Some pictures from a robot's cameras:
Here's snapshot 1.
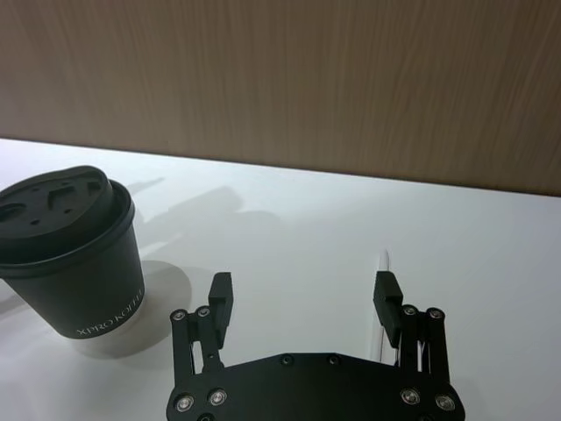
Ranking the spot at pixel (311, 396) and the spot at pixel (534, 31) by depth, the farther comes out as the spot at pixel (534, 31).
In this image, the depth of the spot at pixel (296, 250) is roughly 33 cm.
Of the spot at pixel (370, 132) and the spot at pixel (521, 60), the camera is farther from the spot at pixel (370, 132).
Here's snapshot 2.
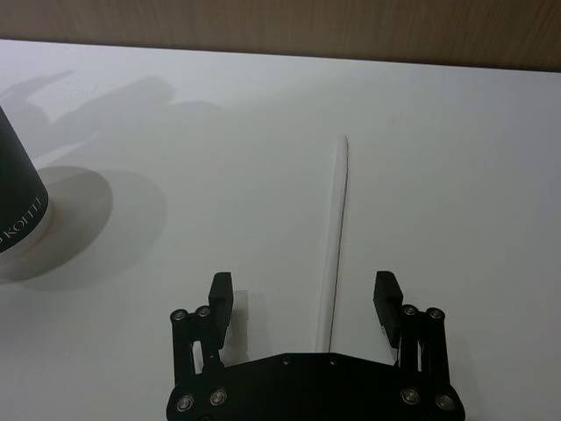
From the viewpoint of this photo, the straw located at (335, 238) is 22 cm away.
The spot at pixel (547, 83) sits 34 cm from the camera.
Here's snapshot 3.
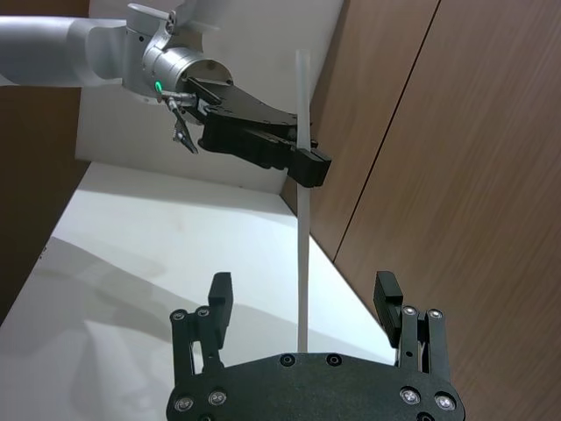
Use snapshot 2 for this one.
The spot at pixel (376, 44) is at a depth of 35 cm.
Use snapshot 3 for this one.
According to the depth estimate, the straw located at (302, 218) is 22 cm from the camera.
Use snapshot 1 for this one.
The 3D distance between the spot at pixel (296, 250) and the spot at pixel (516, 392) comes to 19 cm.
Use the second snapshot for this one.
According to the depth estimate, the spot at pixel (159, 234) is 22 cm from the camera.
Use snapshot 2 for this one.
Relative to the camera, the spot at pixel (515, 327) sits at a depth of 19 cm.
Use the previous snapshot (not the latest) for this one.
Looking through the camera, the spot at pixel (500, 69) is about 35 cm away.
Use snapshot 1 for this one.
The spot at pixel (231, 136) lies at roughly 44 cm from the camera.
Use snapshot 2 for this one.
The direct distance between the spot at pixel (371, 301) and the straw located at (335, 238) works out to 5 cm.
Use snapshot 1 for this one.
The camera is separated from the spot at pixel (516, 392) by 23 cm.
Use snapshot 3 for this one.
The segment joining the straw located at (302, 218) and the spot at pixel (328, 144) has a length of 59 cm.
